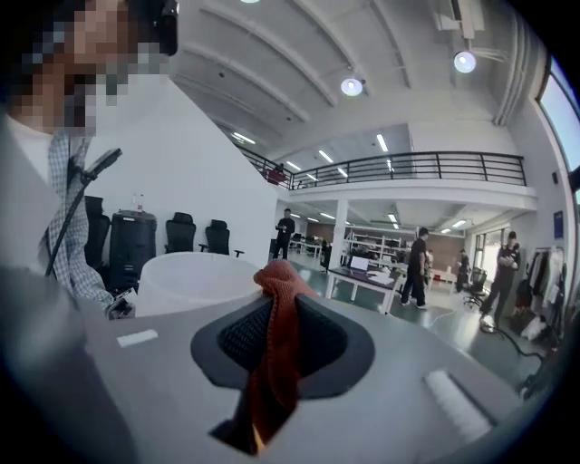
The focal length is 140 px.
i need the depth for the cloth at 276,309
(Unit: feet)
Roughly 0.3 feet
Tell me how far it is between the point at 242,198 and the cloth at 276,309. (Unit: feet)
Roughly 9.3 feet
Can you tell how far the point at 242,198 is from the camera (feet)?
Roughly 8.8 feet
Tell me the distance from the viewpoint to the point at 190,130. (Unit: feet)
Roughly 5.6 feet
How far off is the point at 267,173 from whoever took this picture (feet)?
Roughly 15.2 feet
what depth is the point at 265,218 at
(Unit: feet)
Roughly 10.5 feet
